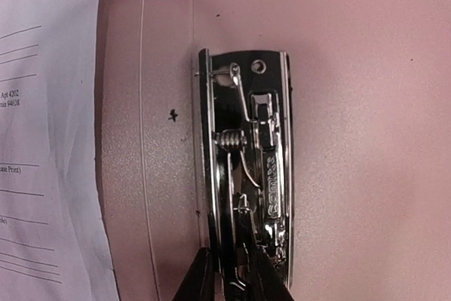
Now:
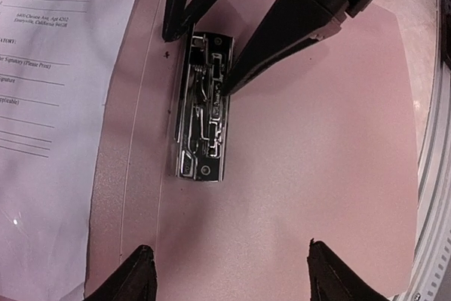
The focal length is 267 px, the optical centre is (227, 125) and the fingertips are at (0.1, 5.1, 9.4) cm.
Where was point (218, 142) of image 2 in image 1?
[281, 244]
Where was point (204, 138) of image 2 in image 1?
[258, 244]
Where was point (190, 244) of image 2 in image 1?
out of view
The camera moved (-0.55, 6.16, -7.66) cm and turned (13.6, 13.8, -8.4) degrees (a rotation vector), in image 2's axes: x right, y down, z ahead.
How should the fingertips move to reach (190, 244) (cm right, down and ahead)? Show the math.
Match in image 1: out of view, so can't triangulate
Depth ≈ 14.6 cm
Right of the camera ≈ -2.2 cm
Down from the camera ≈ 7.0 cm
From the fingertips = (right, down, depth) - fingertips = (-2.2, 7.0, 14.6) - (0.1, 5.1, 9.4) = (-2.3, 1.9, 5.2) cm
Is that point where the fingertips would close? no
